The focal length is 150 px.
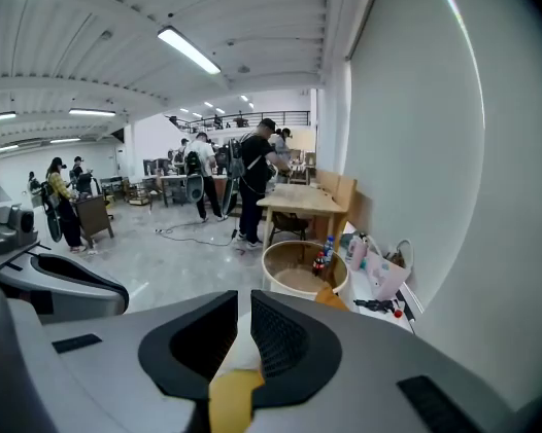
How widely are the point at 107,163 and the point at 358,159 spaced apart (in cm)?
655.8

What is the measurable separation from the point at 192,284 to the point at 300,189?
170.9 cm

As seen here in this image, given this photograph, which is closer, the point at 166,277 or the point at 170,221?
the point at 166,277

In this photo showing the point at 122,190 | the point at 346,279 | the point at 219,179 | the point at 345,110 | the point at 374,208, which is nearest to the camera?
the point at 346,279

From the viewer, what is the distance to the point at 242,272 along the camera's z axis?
154.6cm

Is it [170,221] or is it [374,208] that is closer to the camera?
[374,208]

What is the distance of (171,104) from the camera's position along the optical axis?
8.759 ft

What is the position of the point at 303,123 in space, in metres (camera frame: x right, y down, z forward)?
(1.281, -3.436, 5.309)

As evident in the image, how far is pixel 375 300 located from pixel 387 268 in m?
0.191

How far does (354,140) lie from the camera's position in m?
1.538

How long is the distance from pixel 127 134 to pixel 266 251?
4975 millimetres

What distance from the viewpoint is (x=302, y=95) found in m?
4.830

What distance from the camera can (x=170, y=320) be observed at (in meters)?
0.055

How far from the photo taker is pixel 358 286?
3.004ft

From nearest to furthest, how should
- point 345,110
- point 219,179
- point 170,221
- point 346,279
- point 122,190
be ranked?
1. point 346,279
2. point 345,110
3. point 170,221
4. point 219,179
5. point 122,190

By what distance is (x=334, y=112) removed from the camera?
70.50 inches

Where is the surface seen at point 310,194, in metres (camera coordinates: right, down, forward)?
(0.464, -0.250, 1.800)

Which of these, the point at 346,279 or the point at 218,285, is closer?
the point at 346,279

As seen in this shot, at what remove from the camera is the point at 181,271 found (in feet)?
4.712

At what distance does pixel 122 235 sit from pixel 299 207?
279.3cm

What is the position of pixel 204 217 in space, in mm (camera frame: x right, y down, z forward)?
(-1208, 20, 2660)

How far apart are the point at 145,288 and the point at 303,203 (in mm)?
1732

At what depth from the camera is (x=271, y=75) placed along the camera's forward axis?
228.9 centimetres
